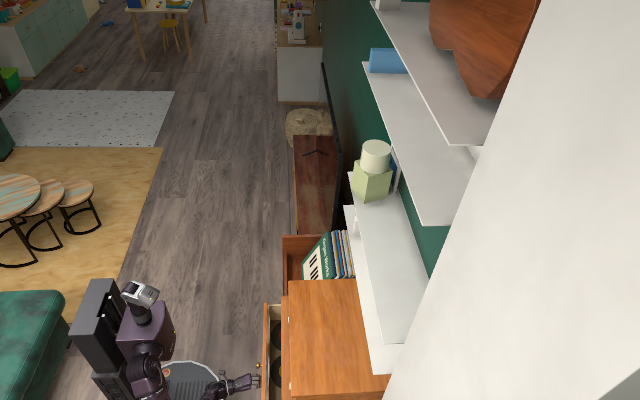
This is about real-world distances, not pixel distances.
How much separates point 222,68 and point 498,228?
566.5 cm

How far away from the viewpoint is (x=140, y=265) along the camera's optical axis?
307.6 centimetres

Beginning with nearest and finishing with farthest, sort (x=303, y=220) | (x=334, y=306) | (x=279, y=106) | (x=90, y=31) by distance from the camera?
(x=334, y=306)
(x=303, y=220)
(x=279, y=106)
(x=90, y=31)

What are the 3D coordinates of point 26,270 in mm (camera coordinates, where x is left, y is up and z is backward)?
(2193, -527, -2974)

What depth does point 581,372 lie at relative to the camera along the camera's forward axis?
1.508 feet

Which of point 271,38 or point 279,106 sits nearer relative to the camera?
point 279,106

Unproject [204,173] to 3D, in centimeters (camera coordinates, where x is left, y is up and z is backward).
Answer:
(114.3, 26.2, -393.8)

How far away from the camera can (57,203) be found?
2963mm

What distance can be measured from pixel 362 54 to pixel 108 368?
2.028 metres

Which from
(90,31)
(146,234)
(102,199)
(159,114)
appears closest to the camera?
(146,234)

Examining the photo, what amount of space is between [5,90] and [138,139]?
6.522ft

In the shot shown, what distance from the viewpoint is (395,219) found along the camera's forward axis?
5.028 feet

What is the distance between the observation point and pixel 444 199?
0.880 m

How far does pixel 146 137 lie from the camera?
4.318m

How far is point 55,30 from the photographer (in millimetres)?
5549

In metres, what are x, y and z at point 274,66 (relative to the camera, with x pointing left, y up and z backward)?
(0.667, 1.957, -5.833)

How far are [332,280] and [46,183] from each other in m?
2.569

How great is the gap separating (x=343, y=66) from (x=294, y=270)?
165.3cm

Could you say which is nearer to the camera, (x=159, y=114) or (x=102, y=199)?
(x=102, y=199)

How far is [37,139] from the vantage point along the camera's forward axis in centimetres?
418.2

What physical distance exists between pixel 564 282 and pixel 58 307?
2.656 m

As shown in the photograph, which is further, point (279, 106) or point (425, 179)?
point (279, 106)

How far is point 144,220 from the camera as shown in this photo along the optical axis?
11.244 ft
